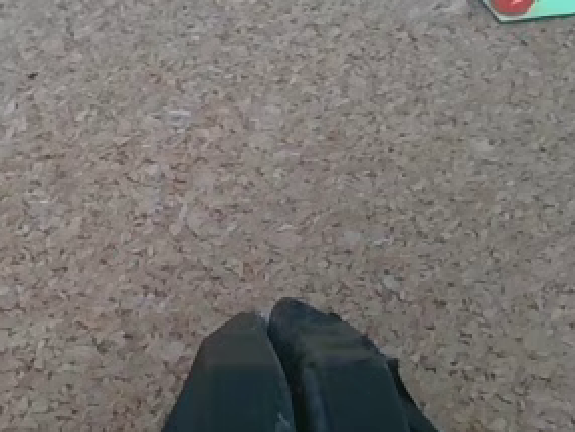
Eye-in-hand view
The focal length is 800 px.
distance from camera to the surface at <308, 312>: 10.2 cm
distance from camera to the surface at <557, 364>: 10.8 cm
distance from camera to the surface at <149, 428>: 9.7 cm
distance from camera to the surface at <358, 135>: 13.2 cm
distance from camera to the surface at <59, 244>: 11.4 cm
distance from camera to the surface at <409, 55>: 14.5 cm
